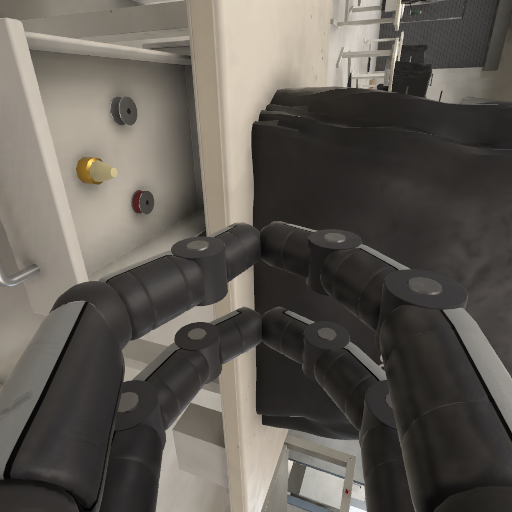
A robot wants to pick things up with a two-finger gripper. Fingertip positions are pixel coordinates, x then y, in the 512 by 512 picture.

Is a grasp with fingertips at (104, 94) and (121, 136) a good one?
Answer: No

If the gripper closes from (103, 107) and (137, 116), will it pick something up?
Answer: Yes

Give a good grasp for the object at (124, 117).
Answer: [[117, 85], [124, 135]]

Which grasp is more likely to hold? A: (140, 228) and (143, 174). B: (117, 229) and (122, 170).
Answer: A

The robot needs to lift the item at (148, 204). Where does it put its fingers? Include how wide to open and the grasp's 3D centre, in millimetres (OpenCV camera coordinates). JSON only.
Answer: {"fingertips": [[138, 222], [141, 181]], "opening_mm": 48, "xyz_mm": [-137, -64, 413]}

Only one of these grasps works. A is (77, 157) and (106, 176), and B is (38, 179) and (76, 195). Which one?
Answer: A

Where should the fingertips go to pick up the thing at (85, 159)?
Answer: [[65, 172], [111, 164]]

